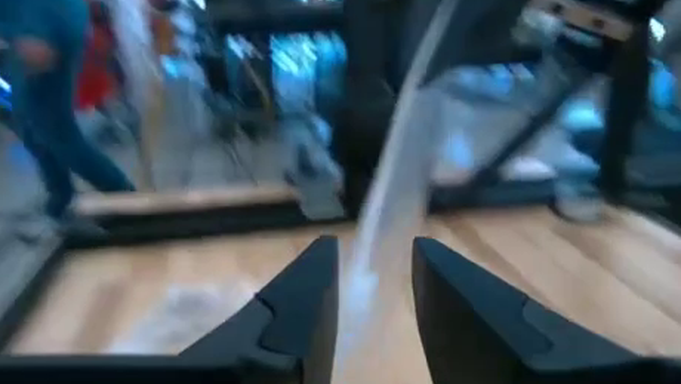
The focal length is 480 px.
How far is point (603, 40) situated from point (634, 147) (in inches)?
19.24

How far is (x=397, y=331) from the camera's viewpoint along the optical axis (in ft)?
1.41

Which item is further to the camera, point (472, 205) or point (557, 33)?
point (472, 205)

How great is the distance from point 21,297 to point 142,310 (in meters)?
0.12

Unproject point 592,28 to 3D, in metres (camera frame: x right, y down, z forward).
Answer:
(0.125, -0.080, 0.234)

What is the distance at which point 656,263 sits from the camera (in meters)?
0.53

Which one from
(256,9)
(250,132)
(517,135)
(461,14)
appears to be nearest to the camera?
(461,14)

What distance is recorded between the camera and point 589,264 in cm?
52.6

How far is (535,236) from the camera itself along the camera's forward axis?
593mm

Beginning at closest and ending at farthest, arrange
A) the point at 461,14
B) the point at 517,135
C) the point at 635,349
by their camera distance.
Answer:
1. the point at 461,14
2. the point at 635,349
3. the point at 517,135

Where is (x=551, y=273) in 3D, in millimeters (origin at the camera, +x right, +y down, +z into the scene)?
(224, 86, 512)

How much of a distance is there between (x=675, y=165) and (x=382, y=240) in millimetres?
753

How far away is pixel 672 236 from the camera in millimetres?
582

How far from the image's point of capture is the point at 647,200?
2.251ft

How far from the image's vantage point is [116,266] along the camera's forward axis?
54.2 centimetres

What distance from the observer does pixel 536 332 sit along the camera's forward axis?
0.06 metres

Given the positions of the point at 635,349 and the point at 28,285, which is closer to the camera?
the point at 635,349

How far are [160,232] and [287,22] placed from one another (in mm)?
516

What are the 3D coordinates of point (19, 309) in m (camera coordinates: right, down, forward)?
(-0.303, 0.111, 0.449)

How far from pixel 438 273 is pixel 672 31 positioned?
2.14 meters

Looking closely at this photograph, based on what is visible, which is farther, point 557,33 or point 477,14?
point 557,33

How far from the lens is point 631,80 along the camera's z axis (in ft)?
2.05

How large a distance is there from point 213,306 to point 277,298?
0.42 metres
